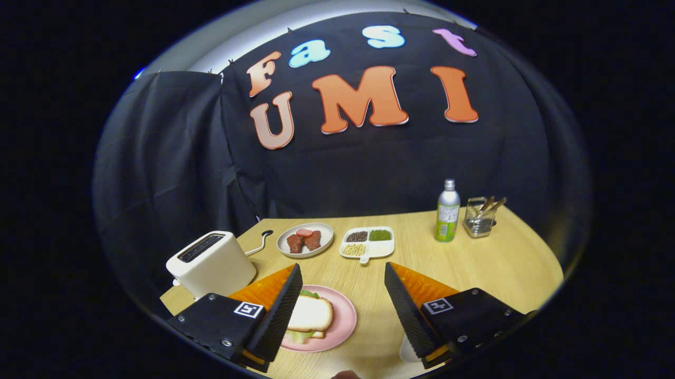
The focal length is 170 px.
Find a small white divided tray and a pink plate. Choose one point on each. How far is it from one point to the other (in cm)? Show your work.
Small white divided tray: at (378, 248), depth ≈ 45.7 cm
Pink plate: at (343, 325), depth ≈ 22.2 cm
Offset in the image plane ≈ 13.8 cm
Depth offset = 45.7 − 22.2 = 23.5 cm
Straight-line distance = √(offset in the image plane² + depth offset²) = √(13.8² + 23.5²) = 27.3 cm
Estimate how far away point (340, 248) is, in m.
0.482
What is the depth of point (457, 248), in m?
0.374
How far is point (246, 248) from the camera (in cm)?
58.0
